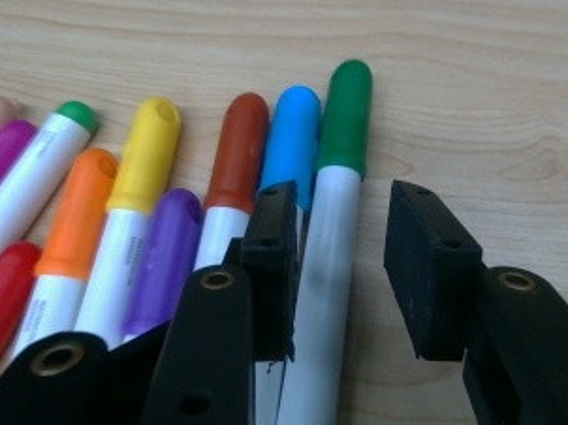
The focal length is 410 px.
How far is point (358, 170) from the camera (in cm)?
12.9
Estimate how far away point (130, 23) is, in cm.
18.8
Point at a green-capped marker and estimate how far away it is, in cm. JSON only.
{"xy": [331, 219], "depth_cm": 12.1}
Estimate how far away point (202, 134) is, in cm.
15.7
